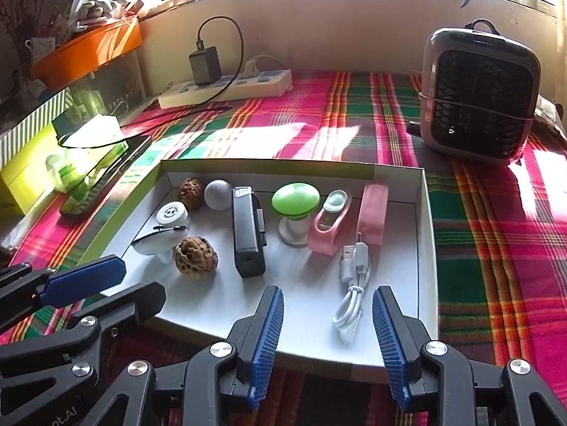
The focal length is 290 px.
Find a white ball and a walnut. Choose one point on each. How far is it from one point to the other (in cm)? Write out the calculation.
White ball: at (217, 196), depth ≈ 22.4 cm
Walnut: at (191, 192), depth ≈ 22.5 cm
Offset across the image ≈ 2.5 cm
Depth offset = 22.5 − 22.4 = 0.1 cm
Total distance = √(offset across the image² + depth offset²) = √(2.5² + 0.1²) = 2.5 cm
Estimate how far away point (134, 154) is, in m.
0.316
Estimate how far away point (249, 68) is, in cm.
43.5
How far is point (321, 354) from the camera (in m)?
0.150
